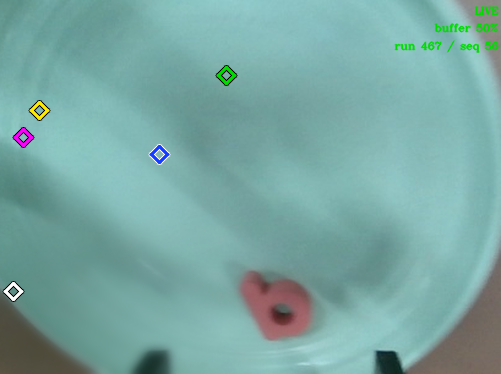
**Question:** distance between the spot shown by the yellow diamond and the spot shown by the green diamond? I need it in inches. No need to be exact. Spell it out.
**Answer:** three inches

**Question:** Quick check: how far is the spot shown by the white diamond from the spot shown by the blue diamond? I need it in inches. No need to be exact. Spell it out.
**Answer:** three inches

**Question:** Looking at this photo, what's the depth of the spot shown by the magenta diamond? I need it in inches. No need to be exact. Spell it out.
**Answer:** seven inches

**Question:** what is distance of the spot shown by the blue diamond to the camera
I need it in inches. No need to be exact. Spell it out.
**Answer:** seven inches

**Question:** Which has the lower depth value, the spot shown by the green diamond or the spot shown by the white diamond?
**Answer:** the spot shown by the green diamond

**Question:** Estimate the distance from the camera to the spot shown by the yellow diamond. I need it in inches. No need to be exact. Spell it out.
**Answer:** seven inches

